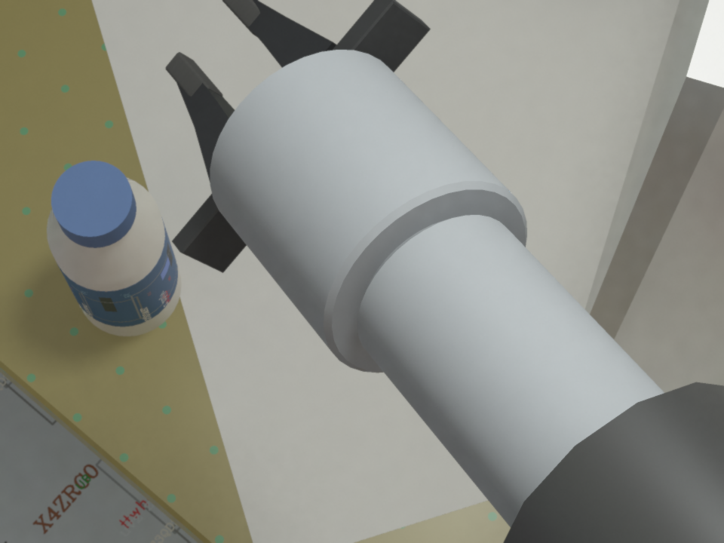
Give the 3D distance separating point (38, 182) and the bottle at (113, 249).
120 millimeters

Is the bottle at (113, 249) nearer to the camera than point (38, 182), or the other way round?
The bottle at (113, 249)

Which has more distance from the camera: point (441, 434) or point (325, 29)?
Point (325, 29)

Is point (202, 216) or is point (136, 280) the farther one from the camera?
Point (136, 280)

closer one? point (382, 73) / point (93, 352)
Point (382, 73)

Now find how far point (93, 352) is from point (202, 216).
301 millimeters

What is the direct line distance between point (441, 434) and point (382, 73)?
101 millimeters

